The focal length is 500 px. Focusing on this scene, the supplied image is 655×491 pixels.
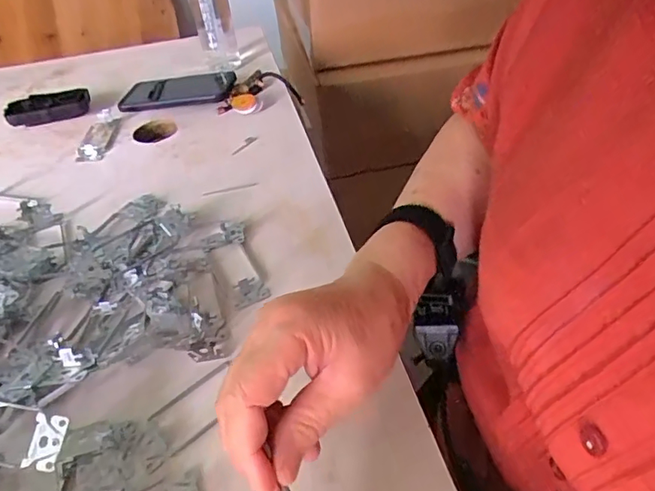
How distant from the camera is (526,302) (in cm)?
24.1

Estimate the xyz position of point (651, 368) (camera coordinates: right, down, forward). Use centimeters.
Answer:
(12.7, 4.8, 19.5)

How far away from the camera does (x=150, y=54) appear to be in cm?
80.1

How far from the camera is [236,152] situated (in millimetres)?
602

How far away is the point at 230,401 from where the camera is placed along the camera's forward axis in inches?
9.56

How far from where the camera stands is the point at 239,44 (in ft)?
2.527

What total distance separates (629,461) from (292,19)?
40.18 inches

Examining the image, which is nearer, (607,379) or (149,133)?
(607,379)

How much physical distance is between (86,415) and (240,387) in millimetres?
180

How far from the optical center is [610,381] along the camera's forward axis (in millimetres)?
209

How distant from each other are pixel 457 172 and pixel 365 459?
20.4 cm

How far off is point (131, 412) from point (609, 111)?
1.148 feet

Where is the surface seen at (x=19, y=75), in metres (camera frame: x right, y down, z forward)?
(-0.507, -0.280, 0.819)

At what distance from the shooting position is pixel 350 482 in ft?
1.033

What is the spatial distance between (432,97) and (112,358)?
2.658 ft

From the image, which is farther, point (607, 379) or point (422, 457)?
point (422, 457)

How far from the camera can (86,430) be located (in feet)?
1.070

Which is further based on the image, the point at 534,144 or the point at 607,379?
the point at 534,144

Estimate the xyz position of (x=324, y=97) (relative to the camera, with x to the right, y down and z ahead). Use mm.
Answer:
(-6, -256, 864)

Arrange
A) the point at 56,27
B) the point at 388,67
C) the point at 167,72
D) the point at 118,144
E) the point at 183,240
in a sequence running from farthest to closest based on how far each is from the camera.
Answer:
the point at 56,27 → the point at 388,67 → the point at 167,72 → the point at 118,144 → the point at 183,240

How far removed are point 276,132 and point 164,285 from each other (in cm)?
25.4

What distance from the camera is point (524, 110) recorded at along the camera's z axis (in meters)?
0.262

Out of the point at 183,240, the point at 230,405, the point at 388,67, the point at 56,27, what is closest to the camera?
the point at 230,405
